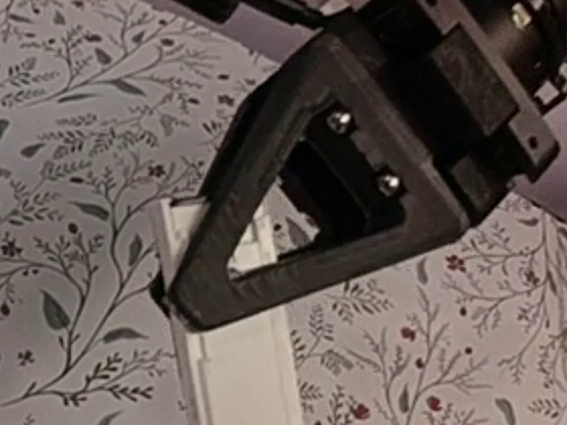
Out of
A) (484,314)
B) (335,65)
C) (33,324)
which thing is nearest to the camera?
(335,65)

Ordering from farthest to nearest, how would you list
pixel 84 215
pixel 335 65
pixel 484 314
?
pixel 484 314
pixel 84 215
pixel 335 65

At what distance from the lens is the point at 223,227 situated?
17.5 centimetres

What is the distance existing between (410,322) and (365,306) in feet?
0.12

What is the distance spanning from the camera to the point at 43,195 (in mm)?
475

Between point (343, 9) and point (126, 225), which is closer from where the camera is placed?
point (343, 9)

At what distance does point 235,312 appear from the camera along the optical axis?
176 millimetres

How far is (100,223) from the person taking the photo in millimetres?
471

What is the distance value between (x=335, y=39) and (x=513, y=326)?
403 mm

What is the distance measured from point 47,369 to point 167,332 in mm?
80

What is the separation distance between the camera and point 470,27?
6.83 inches

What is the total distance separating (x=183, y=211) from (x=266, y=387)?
52 mm

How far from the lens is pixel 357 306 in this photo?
1.595ft

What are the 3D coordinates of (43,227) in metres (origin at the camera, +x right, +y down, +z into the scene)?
(-0.164, 0.010, 0.453)

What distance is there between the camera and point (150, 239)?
475 millimetres

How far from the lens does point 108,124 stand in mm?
554

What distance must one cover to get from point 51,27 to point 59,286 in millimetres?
332

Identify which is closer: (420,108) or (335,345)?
(420,108)

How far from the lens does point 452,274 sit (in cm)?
54.2

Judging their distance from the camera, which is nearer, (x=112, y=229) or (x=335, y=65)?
(x=335, y=65)

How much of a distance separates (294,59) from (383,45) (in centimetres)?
2.5

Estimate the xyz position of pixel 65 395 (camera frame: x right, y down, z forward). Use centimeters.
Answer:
(-12.2, 10.4, 36.8)

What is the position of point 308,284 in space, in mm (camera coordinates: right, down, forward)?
(7, 19, 180)
